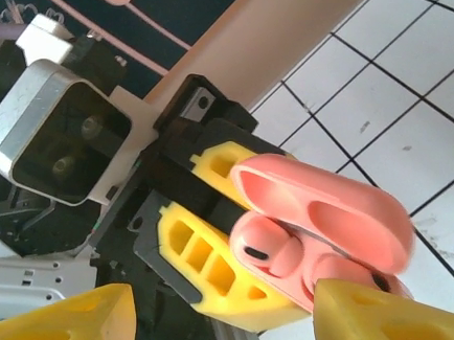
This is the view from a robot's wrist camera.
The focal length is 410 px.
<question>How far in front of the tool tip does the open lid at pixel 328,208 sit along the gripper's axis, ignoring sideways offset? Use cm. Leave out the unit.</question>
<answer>2.8</answer>
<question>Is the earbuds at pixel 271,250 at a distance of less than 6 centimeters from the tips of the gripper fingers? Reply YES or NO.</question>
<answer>YES</answer>
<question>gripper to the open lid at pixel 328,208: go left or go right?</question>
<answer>right</answer>
